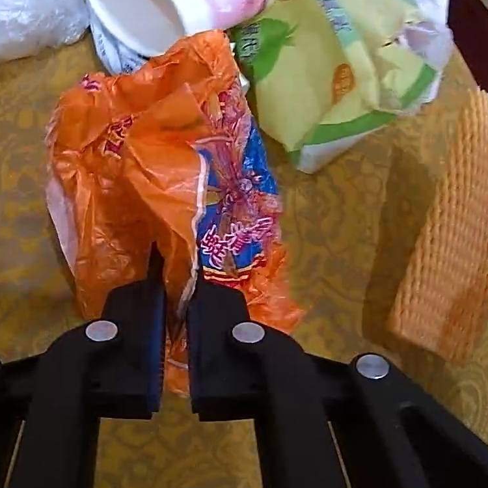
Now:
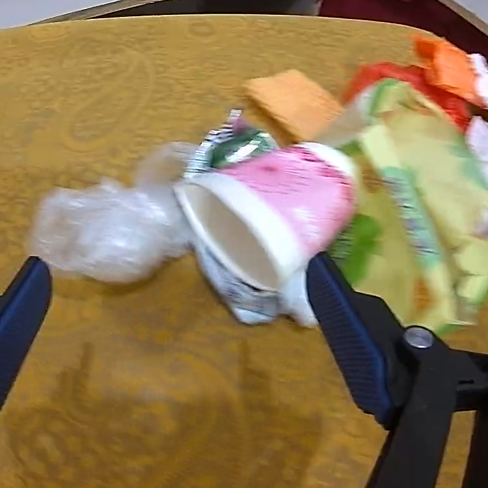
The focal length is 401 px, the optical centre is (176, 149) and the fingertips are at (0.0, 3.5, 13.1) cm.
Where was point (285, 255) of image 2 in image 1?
[191, 12]
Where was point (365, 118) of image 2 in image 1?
out of view
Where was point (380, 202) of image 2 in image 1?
[294, 3]
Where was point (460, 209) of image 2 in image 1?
[382, 19]
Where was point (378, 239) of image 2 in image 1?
[289, 35]
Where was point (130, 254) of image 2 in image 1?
[18, 15]
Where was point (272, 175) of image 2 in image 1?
out of view
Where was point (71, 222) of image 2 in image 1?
out of view
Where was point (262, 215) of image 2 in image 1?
out of view
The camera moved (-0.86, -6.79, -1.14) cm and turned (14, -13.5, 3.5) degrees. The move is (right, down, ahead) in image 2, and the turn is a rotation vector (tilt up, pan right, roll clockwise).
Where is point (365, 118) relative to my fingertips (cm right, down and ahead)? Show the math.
In image 1: out of view, so can't triangulate
Depth ≈ 21.5 cm
Right of the camera ≈ 11.0 cm
Down from the camera ≈ -1.8 cm
Offset = (right, down, depth) - fingertips = (11.0, -1.8, 21.5) - (0.0, 3.5, 13.1) = (11.0, -5.3, 8.4) cm
Between the fingers? no
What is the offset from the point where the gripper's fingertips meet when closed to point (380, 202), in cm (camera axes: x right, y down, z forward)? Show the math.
In image 1: (294, 3)
Lens distortion: too large to triangulate
Depth ≈ 18.9 cm
Right of the camera ≈ 10.7 cm
Down from the camera ≈ 2.8 cm
Offset = (right, down, depth) - fingertips = (10.7, 2.8, 18.9) - (0.0, 3.5, 13.1) = (10.7, -0.7, 5.8) cm
Between the fingers? no
